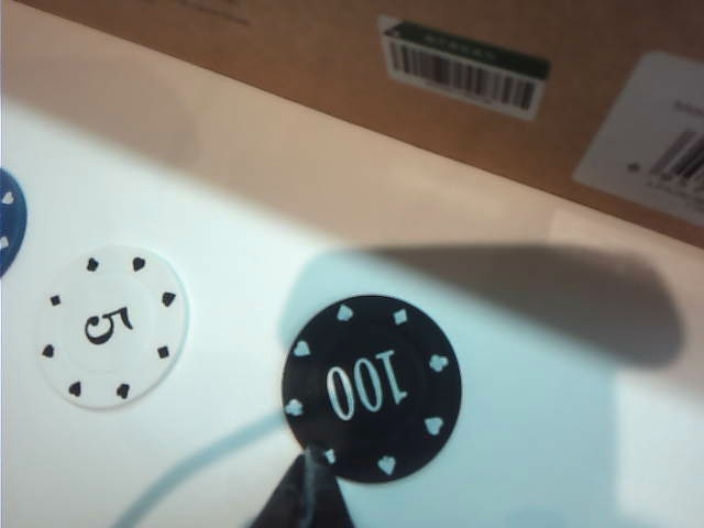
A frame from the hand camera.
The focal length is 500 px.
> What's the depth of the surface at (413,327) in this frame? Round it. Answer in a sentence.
Relative to the camera, the surface at (413,327) sits at a depth of 11 centimeters.
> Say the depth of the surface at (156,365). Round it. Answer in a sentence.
The surface at (156,365) sits 12 centimeters from the camera.
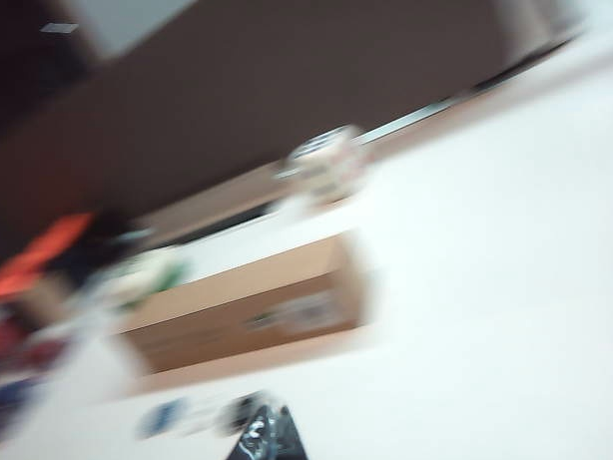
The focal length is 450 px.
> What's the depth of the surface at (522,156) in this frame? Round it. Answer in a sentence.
Relative to the camera, the surface at (522,156) sits at a depth of 51 centimeters.
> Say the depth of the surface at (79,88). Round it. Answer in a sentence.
The surface at (79,88) sits 86 centimeters from the camera.
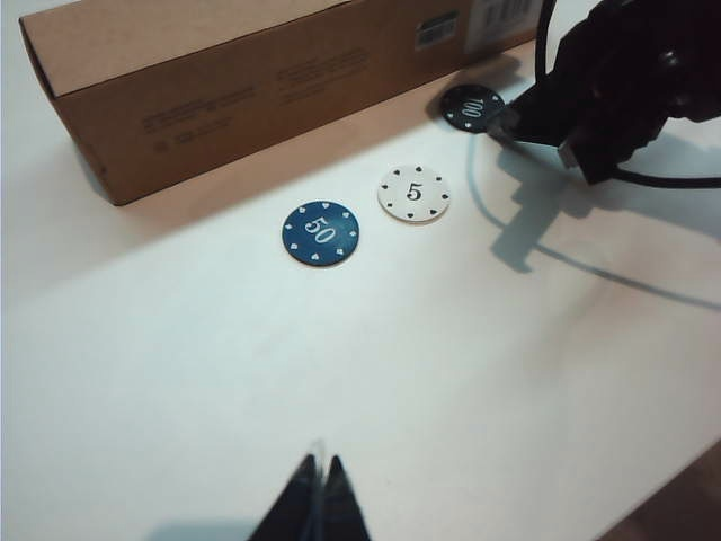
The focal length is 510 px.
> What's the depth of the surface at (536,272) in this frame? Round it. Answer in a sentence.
Relative to the camera, the surface at (536,272) sits at a depth of 25 centimeters.
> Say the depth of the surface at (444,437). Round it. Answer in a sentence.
The surface at (444,437) sits 21 centimeters from the camera.
